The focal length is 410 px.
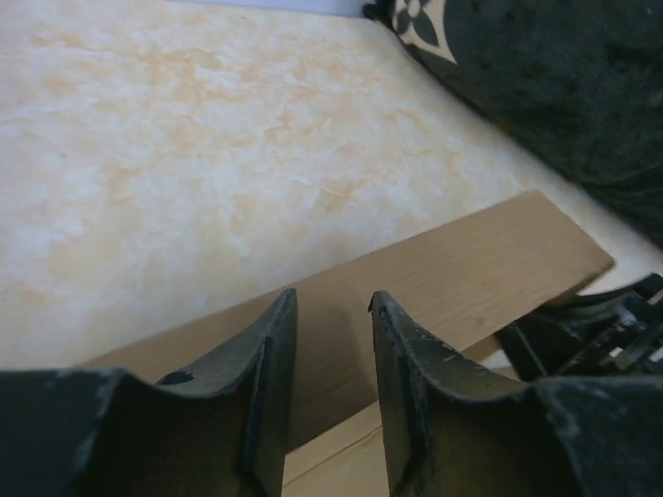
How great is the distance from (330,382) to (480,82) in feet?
1.355

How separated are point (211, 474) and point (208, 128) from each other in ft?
1.228

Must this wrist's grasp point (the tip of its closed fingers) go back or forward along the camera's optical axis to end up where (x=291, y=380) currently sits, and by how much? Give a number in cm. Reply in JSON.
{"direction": "back", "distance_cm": 1.8}

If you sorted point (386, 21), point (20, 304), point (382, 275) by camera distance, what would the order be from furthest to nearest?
point (386, 21), point (20, 304), point (382, 275)

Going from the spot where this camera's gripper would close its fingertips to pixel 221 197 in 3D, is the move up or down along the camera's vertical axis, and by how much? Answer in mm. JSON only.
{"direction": "up", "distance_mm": 66}

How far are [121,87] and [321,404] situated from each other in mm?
363

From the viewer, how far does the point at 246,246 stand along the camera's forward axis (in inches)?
13.98

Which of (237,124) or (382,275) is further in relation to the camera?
(237,124)

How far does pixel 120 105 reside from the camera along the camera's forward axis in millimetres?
365

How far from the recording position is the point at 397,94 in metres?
0.488

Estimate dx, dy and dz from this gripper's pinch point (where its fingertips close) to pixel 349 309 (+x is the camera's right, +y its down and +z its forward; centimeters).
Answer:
(0.4, 0.6, 2.0)

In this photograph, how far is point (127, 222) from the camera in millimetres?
330

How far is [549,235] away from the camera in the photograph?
0.216 m

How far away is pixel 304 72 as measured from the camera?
452 mm

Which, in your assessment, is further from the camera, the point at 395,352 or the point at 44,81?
the point at 44,81

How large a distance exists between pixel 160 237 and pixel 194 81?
0.563ft

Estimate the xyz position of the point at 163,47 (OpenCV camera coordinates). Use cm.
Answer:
(-17.5, -20.4, 40.4)

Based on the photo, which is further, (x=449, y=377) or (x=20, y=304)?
(x=20, y=304)

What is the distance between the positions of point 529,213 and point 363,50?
1.193ft

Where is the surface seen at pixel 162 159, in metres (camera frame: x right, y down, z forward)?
(-0.156, -0.080, 0.359)

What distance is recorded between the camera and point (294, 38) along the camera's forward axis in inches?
18.40

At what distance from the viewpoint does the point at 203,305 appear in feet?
1.068

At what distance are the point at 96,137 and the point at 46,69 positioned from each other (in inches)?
3.14

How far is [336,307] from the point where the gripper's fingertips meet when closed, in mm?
20

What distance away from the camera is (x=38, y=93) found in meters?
0.345

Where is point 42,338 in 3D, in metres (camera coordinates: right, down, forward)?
(-0.207, 0.063, 0.281)

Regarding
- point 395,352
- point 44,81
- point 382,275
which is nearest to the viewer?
point 395,352
